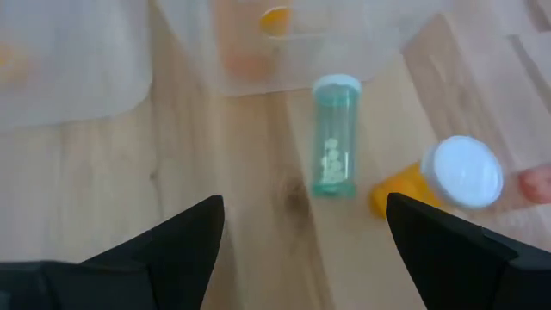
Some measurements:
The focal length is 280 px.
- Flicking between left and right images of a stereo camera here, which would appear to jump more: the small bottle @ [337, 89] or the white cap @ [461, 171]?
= the white cap
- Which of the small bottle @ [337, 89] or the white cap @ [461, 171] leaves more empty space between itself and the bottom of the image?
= the small bottle
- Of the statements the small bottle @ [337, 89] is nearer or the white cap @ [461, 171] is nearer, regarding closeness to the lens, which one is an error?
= the small bottle is nearer
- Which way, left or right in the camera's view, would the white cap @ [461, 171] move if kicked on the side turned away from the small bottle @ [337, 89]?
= left
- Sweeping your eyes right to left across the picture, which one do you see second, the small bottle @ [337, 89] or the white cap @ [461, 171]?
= the small bottle
